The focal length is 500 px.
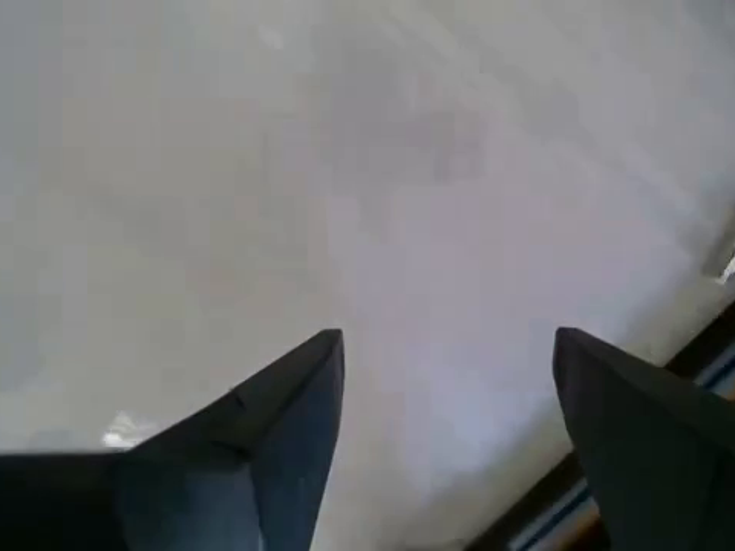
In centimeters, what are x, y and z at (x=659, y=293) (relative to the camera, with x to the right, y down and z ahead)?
(15.0, 0.9, 24.4)

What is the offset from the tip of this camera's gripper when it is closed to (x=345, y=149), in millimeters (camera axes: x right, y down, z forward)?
(-27, -73, 108)

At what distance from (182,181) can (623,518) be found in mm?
203

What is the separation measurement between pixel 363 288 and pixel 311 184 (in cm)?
5.5

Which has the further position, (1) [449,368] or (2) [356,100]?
(1) [449,368]

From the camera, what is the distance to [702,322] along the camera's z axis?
0.251m

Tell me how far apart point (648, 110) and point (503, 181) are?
71 mm

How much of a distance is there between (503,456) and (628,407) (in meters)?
0.222

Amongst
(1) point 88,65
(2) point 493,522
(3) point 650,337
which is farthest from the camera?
(2) point 493,522

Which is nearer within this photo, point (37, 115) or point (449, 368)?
point (37, 115)

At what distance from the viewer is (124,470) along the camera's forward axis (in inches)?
1.45

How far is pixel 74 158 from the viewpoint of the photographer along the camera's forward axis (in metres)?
0.215

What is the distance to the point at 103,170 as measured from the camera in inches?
8.53

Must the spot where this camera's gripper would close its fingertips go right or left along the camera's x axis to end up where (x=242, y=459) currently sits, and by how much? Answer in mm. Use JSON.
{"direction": "left", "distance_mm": 32}

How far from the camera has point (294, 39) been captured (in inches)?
7.86

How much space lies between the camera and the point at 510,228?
0.230 meters

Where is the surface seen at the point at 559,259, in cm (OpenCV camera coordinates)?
(9.4, -0.8, 23.6)

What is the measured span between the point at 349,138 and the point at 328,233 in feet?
0.143

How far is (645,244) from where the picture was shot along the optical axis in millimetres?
234

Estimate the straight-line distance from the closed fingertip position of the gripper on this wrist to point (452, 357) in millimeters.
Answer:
150

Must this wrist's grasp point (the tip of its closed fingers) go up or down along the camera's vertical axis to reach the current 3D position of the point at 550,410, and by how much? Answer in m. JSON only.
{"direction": "down", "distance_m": 0.057}

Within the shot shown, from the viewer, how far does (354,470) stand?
0.278m

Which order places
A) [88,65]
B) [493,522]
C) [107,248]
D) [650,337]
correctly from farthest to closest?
[493,522]
[650,337]
[107,248]
[88,65]

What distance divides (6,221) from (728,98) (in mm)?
323

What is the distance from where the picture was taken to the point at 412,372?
25.6 cm

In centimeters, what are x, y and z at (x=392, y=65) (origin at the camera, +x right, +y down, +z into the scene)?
(1.1, -8.7, 20.4)

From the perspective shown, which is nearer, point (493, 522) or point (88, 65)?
point (88, 65)
